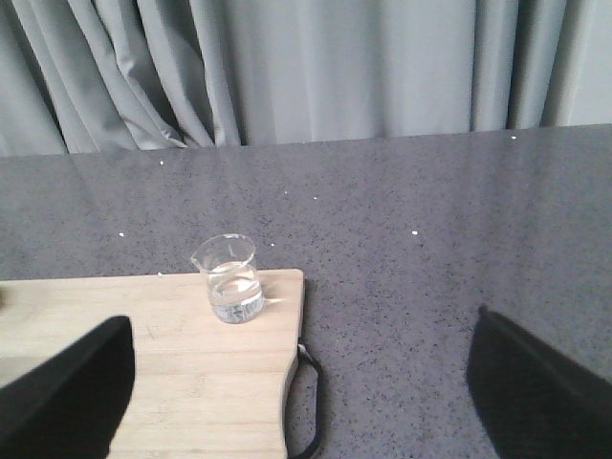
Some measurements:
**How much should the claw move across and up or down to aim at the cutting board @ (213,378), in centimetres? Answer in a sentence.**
Shift it 7 cm left and 16 cm down.

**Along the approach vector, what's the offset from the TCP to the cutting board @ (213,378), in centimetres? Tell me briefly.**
Roughly 19 cm ahead of the tips.

